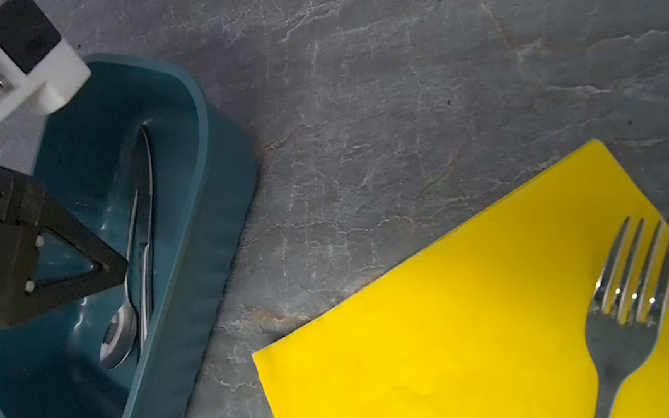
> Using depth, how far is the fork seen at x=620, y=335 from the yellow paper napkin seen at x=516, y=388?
about 44 mm
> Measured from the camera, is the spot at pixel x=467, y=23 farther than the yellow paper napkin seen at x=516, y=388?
yes
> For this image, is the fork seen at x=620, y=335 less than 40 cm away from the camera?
yes
